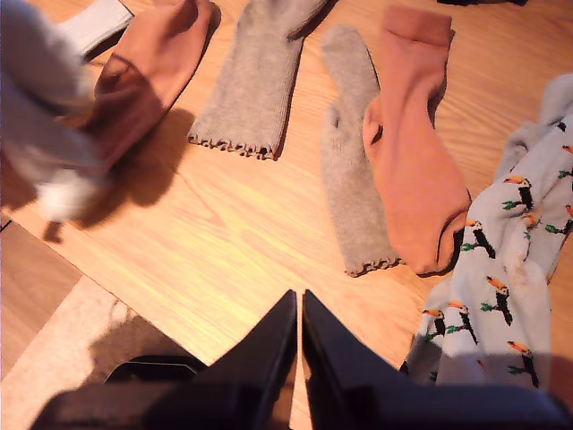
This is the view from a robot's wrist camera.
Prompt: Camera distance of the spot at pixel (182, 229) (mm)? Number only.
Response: 349

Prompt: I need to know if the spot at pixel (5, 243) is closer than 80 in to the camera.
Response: yes

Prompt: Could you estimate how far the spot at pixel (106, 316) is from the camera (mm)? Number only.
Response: 1085

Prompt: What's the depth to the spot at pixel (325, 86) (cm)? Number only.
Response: 38.9

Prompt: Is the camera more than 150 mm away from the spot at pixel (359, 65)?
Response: yes

